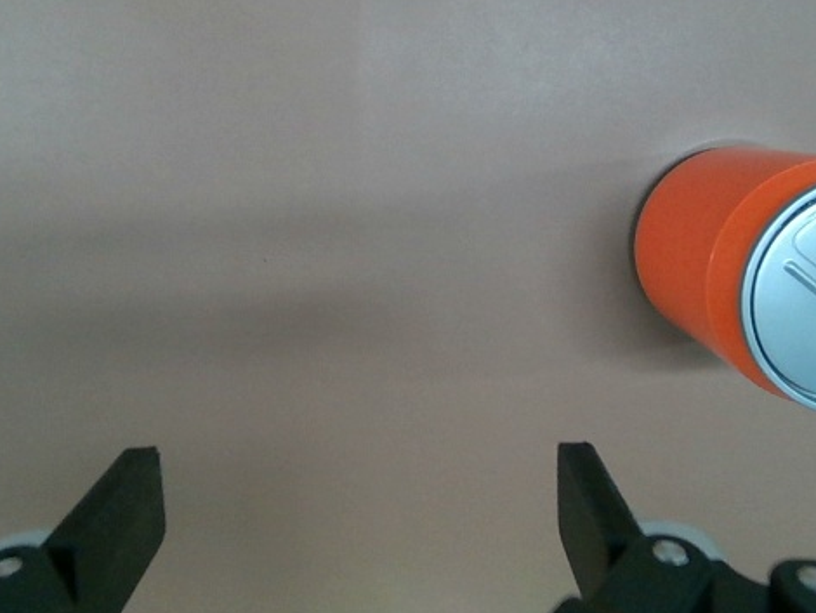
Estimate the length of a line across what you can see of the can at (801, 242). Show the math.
Actual size ≈ 16.6 cm
Opposite edges: (784, 396), (812, 155)
Apparent size = sqrt((812 - 784)^2 + (396 - 155)^2) = 243 px
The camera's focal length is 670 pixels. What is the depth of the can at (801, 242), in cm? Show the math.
Distance from the camera = focal length * actual size / apparent size = 670 * 16.6 / 243 = 45.8 cm
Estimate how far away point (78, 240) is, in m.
0.647
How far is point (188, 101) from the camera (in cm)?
62.5
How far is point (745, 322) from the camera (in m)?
0.440
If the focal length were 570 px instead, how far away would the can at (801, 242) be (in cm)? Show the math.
Distance from the camera = focal length * actual size / apparent size = 570 * 16.6 / 243 = 38.9 cm
